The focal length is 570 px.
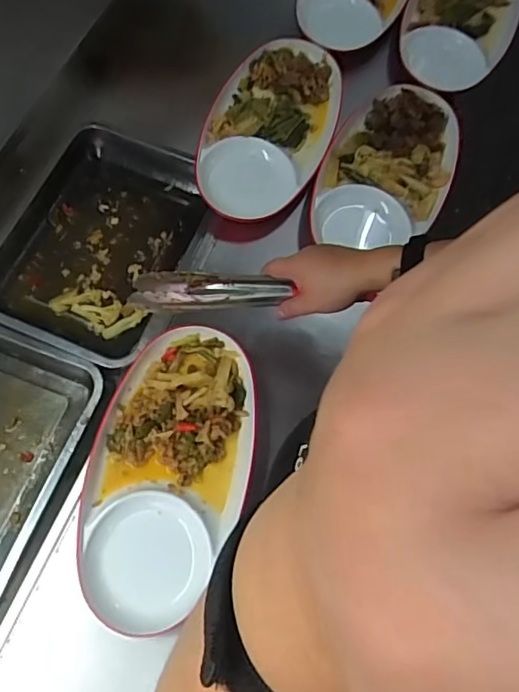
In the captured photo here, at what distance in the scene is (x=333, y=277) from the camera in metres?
0.61

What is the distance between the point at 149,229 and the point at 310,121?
0.983ft

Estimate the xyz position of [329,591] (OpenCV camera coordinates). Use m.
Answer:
(0.017, 0.062, 0.144)

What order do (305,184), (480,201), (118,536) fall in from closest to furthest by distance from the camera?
(118,536), (305,184), (480,201)

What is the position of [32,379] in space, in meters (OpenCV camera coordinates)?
(-0.307, 0.045, 0.752)

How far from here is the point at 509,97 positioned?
95.7cm

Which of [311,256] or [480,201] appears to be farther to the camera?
[480,201]

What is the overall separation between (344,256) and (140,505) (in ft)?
1.16

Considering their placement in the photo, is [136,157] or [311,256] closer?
[311,256]

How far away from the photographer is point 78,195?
866mm

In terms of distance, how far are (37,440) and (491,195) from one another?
0.86 metres

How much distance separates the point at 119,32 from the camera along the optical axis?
89.5 centimetres

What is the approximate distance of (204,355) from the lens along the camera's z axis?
2.355 feet

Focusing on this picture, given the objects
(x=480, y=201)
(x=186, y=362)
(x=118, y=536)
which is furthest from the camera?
(x=480, y=201)

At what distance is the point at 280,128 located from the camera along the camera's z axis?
84.9 cm

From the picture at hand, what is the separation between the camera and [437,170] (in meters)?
0.84

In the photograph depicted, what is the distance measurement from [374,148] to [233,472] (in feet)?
1.70

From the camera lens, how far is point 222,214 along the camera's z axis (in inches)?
30.94

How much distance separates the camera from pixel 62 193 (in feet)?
2.81

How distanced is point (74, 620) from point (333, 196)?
0.63 metres

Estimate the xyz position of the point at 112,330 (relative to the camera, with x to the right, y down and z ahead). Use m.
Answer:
(-0.206, -0.021, 0.781)

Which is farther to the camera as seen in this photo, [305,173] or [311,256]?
[305,173]

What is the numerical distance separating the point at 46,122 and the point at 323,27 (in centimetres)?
53.9
